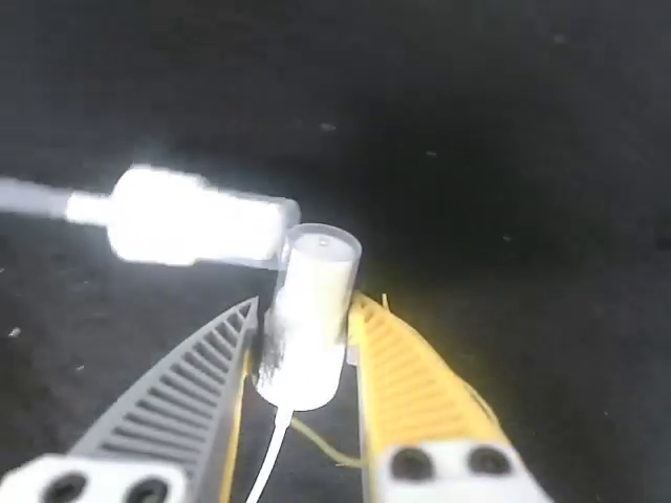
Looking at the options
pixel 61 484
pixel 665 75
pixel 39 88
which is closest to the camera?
pixel 61 484

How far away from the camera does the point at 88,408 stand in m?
0.167

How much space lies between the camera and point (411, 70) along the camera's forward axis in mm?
120

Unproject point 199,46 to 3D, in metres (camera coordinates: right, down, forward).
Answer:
(-0.033, -0.053, 0.126)

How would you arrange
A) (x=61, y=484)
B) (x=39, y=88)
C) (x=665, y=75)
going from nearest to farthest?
(x=61, y=484)
(x=665, y=75)
(x=39, y=88)

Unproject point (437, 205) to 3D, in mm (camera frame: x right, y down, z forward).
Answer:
(31, -11, 128)

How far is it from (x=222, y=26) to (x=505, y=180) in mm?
83

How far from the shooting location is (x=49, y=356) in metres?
0.163

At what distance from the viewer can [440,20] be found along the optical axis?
0.115 metres

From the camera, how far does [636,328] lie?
129 mm

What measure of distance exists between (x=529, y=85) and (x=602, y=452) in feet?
0.351

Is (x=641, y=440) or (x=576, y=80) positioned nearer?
(x=576, y=80)

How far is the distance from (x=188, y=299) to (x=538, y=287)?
4.02 inches

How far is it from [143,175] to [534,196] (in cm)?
10.7

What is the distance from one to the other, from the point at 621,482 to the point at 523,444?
31 mm

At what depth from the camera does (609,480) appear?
0.142 metres

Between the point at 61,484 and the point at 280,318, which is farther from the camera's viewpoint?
the point at 280,318

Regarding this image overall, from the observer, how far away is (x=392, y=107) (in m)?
0.123

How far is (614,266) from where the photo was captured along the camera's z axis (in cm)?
12.5

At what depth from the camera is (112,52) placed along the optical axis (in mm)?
131

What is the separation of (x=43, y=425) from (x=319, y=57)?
0.159 m

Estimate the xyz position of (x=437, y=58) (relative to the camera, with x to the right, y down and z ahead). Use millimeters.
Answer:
(28, -47, 118)
